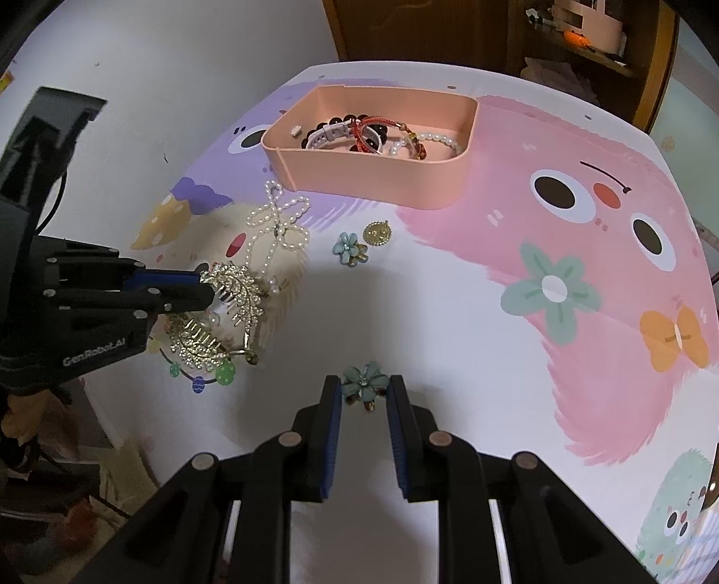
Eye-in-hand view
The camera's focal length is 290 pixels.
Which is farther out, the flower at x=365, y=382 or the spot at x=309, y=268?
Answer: The spot at x=309, y=268
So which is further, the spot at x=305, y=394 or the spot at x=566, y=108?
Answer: The spot at x=566, y=108
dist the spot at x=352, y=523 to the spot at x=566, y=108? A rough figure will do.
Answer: Approx. 52 centimetres
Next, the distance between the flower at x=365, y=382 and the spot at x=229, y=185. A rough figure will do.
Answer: Approx. 27 centimetres
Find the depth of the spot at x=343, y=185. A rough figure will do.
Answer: Approx. 22 centimetres
